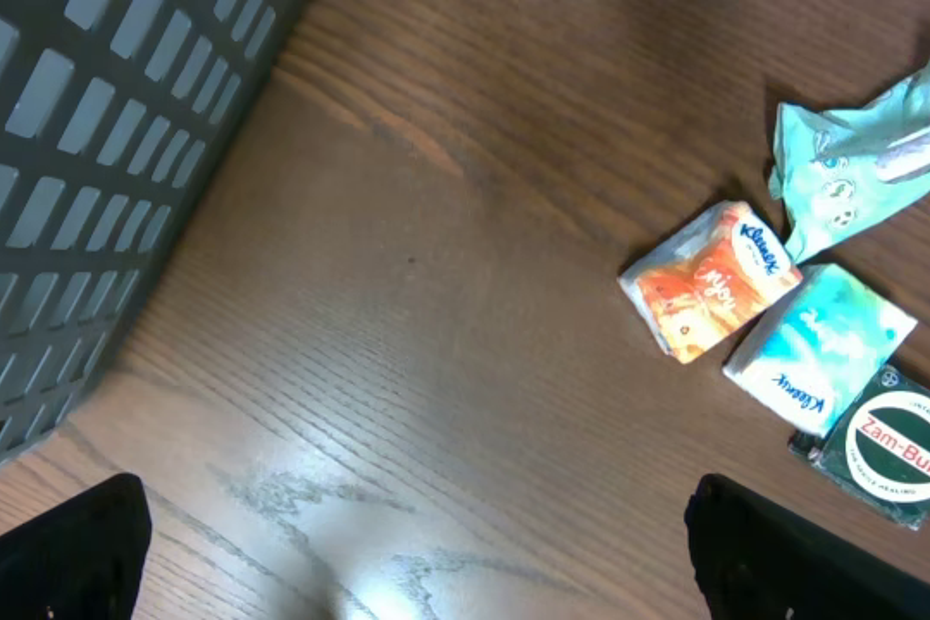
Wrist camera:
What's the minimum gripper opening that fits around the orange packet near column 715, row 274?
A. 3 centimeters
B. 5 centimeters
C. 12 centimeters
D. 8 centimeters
D

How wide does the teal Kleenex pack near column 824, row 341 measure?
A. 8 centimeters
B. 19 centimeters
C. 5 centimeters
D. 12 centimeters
A

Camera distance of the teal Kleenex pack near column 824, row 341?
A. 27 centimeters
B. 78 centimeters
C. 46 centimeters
A

